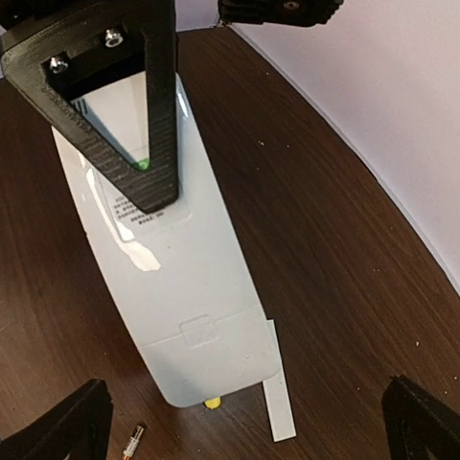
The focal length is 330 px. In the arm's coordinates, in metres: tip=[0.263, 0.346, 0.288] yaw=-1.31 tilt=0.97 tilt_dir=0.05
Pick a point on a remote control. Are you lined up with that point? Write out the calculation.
Remote control: pixel (182, 288)
Going straight down, the gripper lands at: (221, 401)
Offset right in the image ≈ -0.021 m
Offset up in the image ≈ 0.041 m
Image right, in the arm's axes = (cos(yaw), sin(yaw)) = (cos(-1.31), sin(-1.31)) = (0.258, -0.966)
Image up, in the arm's axes = (-sin(yaw), cos(yaw)) = (0.966, 0.258)
Move = offset right × image right + offset up × image up = -0.021 × (0.258, -0.966) + 0.041 × (0.966, 0.258) = (0.034, 0.031) m
Target = tip + move = (0.263, 0.346) + (0.034, 0.031) = (0.297, 0.377) m
Distance to move = √(0.034² + 0.031²) = 0.046 m
Lined up (within 0.02 m)? 0.046 ≥ 0.02, so no
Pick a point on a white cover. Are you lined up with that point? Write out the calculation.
White cover: pixel (276, 393)
Going straight down, the gripper lands at: (221, 401)
Offset right in the image ≈ 0.115 m
Offset up in the image ≈ 0.007 m
Image right, in the arm's axes = (cos(yaw), sin(yaw)) = (cos(-1.31), sin(-1.31)) = (0.258, -0.966)
Image up, in the arm's axes = (-sin(yaw), cos(yaw)) = (0.966, 0.258)
Move = offset right × image right + offset up × image up = 0.115 × (0.258, -0.966) + 0.007 × (0.966, 0.258) = (0.036, -0.109) m
Target = tip + move = (0.263, 0.346) + (0.036, -0.109) = (0.299, 0.237) m
Distance to move = √(0.036² + (-0.109)²) = 0.115 m
Lined up (within 0.02 m)? 0.115 ≥ 0.02, so no
